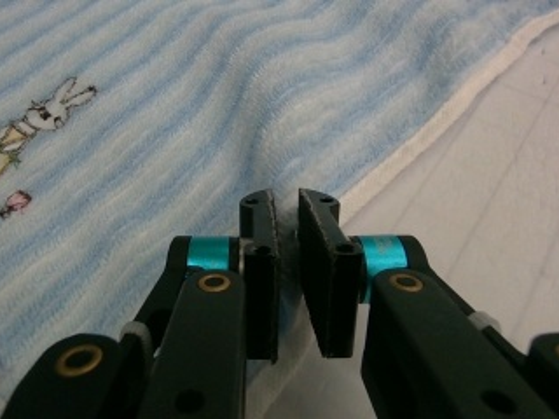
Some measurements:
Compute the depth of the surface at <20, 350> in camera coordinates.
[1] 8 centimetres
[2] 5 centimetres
1
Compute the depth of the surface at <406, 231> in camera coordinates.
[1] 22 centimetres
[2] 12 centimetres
2
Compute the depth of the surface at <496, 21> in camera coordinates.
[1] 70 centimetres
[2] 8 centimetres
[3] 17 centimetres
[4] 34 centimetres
3
